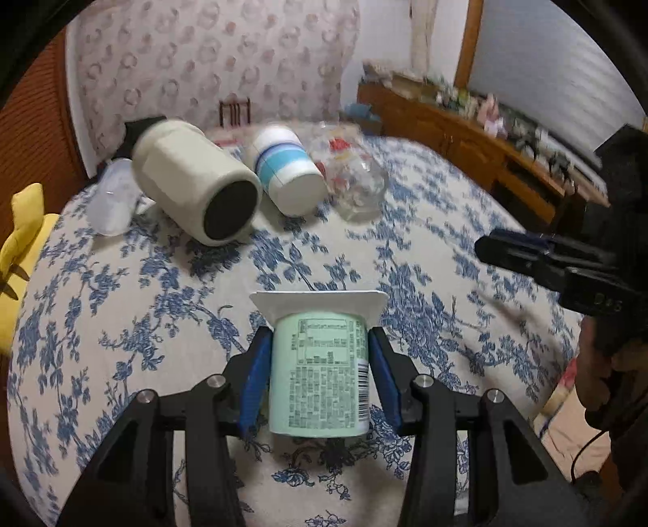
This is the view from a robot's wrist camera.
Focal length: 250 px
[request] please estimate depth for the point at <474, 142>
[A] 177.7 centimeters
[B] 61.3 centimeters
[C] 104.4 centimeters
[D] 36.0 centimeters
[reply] [C] 104.4 centimeters
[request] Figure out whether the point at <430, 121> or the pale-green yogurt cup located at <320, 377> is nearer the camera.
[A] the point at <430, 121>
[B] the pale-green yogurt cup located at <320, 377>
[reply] [B] the pale-green yogurt cup located at <320, 377>
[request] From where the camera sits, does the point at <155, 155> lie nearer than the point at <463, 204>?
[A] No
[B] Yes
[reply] [B] Yes
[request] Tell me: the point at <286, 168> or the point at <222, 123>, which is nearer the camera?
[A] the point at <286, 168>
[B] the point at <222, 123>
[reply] [A] the point at <286, 168>
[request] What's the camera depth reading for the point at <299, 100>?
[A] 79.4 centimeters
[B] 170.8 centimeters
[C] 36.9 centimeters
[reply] [B] 170.8 centimeters
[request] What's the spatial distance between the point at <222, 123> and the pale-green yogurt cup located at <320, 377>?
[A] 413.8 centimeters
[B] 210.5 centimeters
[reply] [B] 210.5 centimeters
